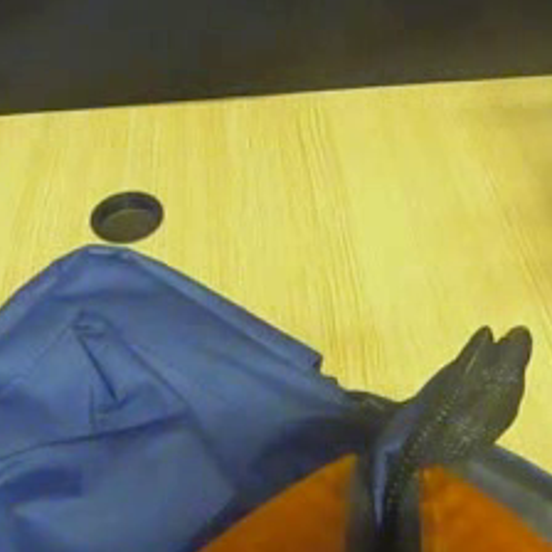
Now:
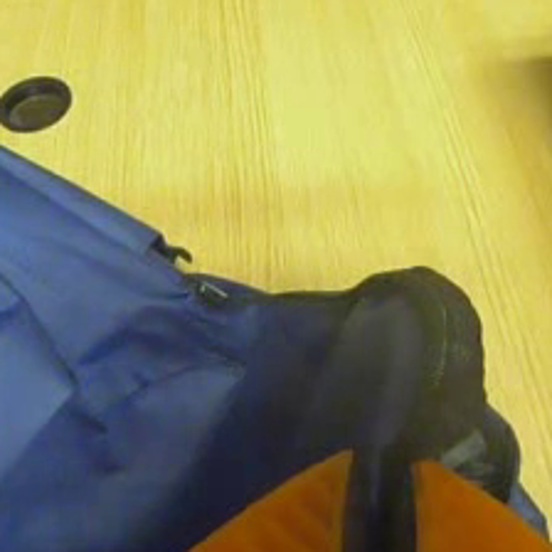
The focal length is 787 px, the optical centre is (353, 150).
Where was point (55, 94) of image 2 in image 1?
[147, 208]
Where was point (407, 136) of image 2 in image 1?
[483, 245]
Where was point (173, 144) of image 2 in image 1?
[265, 255]
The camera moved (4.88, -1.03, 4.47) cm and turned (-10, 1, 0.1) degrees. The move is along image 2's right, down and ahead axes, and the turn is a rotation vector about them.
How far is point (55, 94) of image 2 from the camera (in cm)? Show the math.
Match in image 1: (147, 208)
Lens distortion: too large to triangulate
Depth ≈ 55.1 cm
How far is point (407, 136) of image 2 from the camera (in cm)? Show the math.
Match in image 1: (483, 245)
Lens distortion: too large to triangulate
Depth ≈ 53.1 cm
